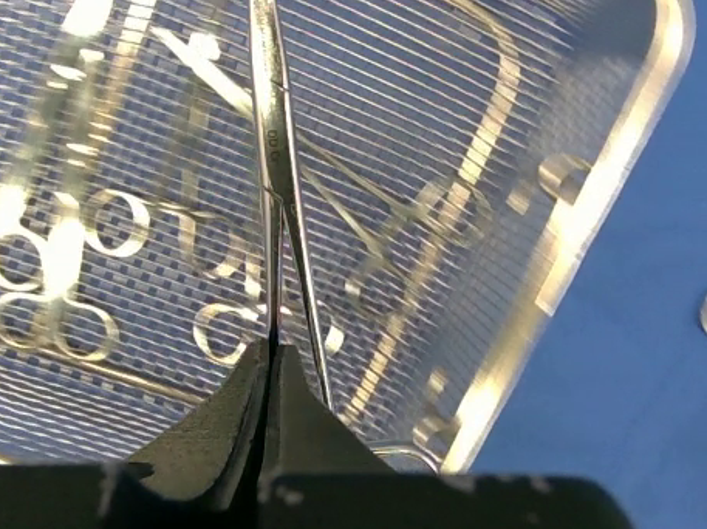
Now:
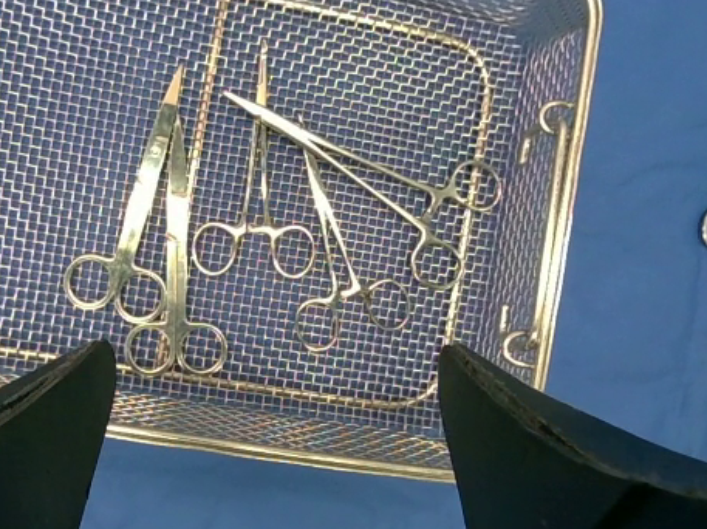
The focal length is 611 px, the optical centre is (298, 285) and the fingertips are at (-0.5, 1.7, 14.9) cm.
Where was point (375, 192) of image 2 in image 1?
[323, 191]
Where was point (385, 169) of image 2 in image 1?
[343, 165]
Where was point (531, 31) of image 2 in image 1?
[582, 32]
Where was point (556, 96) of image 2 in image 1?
[575, 145]
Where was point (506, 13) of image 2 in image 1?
out of view
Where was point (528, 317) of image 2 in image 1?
[457, 409]
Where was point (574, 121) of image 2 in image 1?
[584, 185]
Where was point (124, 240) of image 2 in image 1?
[2, 190]
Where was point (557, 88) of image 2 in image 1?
[581, 134]
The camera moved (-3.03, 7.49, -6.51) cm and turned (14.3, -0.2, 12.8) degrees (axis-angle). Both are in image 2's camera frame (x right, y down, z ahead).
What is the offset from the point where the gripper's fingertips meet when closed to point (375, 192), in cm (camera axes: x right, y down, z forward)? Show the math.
In image 1: (323, 191)
Lens distortion: small
Corrected for the turn = (323, 191) rotated by (-14.3, 0.2, -12.8) degrees = (321, 340)
Disparity in y = 340 - 192 = 148 px
Pixels from centre = 340 - 285 = 55 px
Depth = (focal length · move down - pixels from centre · move ahead) / disparity = (611 · 7.49 - 55 · (-6.51)) / 148 = (4576.39 - (-358.05)) / 148 = 4934.44 / 148 = 33.3 cm
Right of the camera = (x - centre x) · depth / focal length = (375 - 298) · 33.3 / 611 = 4.2 cm
Down from the camera = (y - centre y) · depth / focal length = (192 - 285) · 33.3 / 611 = -5.1 cm
Offset = (right, down, depth) - fingertips = (4.2, -5.1, 33.3) - (-0.5, 1.7, 14.9) = (4.7, -6.8, 18.4) cm
Would closing now pinch that exact spot? no
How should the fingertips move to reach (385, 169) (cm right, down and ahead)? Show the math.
In image 1: (343, 165)
Lens distortion: small
Corrected for the turn = (343, 165) rotated by (-14.3, 0.2, -12.8) degrees = (334, 311)
Disparity in y = 311 - 169 = 142 px
Pixels from centre = 311 - 285 = 26 px
Depth = (focal length · move down - pixels from centre · move ahead) / disparity = (611 · 7.49 - 26 · (-6.51)) / 142 = (4576.39 - (-169.26)) / 142 = 4745.65 / 142 = 33.4 cm
Right of the camera = (x - centre x) · depth / focal length = (385 - 298) · 33.4 / 611 = 4.8 cm
Down from the camera = (y - centre y) · depth / focal length = (169 - 285) · 33.4 / 611 = -6.3 cm
Offset = (right, down, depth) - fingertips = (4.8, -6.3, 33.4) - (-0.5, 1.7, 14.9) = (5.3, -8.0, 18.5) cm
Would closing now pinch that exact spot? no
